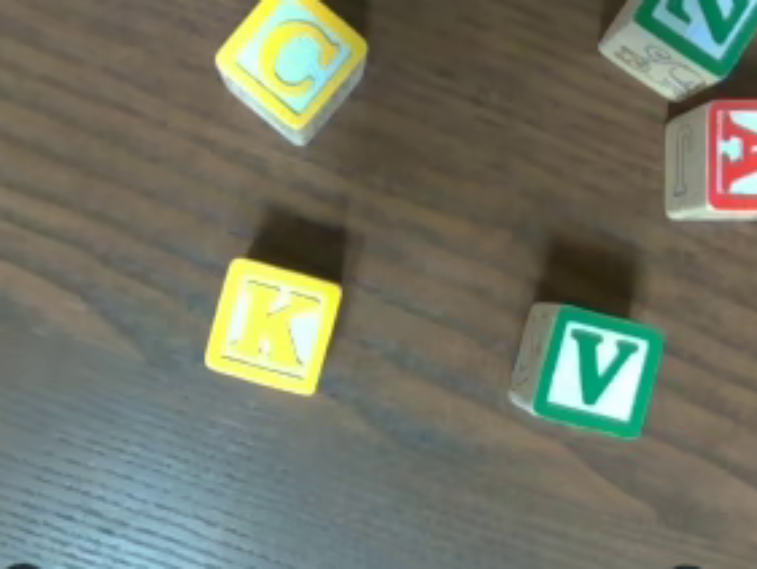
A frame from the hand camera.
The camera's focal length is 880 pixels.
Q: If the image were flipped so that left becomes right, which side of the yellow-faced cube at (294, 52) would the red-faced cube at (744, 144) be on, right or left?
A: left
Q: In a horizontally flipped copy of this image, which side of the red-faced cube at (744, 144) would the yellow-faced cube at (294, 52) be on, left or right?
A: right
